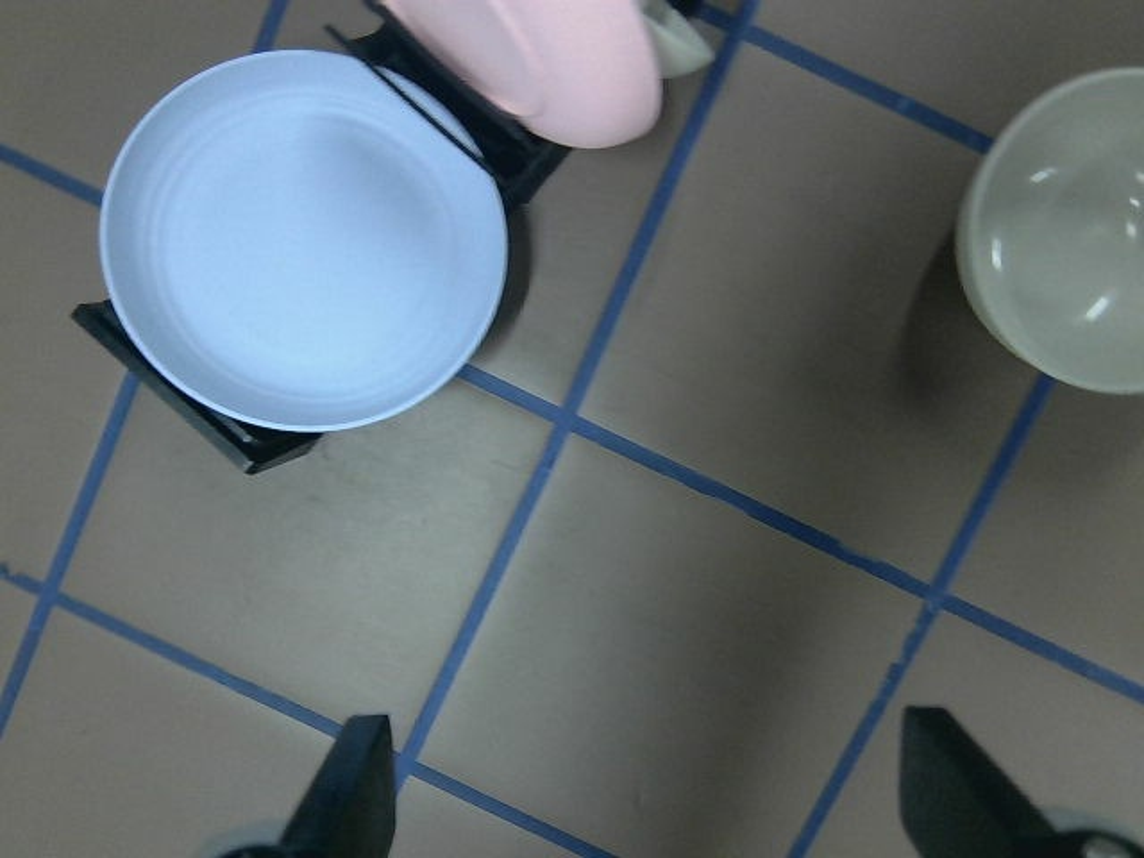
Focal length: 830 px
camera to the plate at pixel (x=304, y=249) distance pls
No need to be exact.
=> It's roughly 46 cm from the lens.
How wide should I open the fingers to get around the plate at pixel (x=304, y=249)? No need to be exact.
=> I'd say 20 cm.
